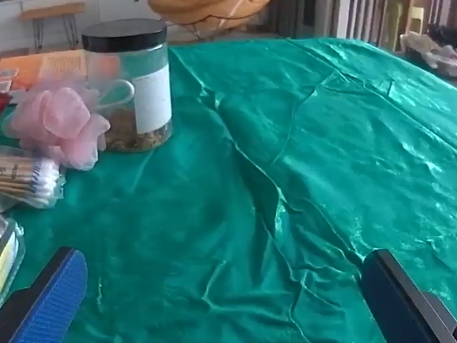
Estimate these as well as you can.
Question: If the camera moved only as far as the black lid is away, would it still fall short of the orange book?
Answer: yes

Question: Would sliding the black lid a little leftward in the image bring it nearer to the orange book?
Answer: yes

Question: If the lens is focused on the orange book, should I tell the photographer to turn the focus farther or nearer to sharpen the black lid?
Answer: nearer

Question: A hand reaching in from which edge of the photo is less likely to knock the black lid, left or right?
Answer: right

